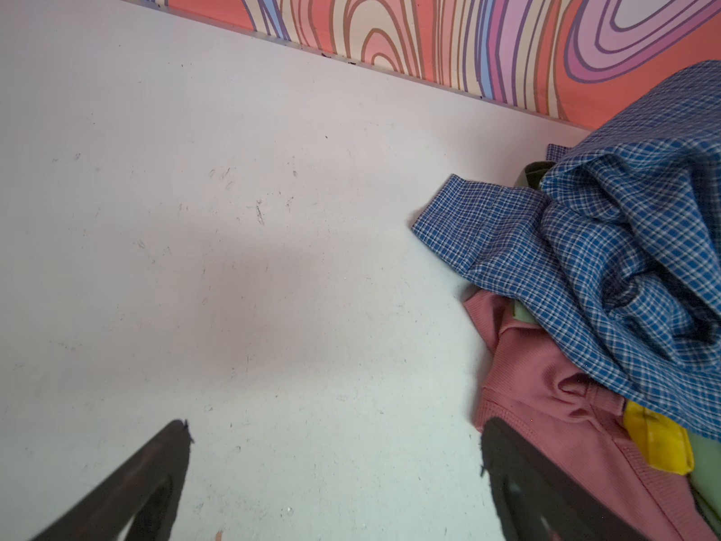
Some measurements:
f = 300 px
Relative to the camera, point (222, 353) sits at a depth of 0.193 m.
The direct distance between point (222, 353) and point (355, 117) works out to 0.255 m.
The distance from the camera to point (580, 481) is 0.227 m.
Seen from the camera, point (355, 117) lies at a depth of 0.321 m.
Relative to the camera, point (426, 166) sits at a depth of 0.329 m.
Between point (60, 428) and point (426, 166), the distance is 0.346 m.
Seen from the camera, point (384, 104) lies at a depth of 0.344 m.
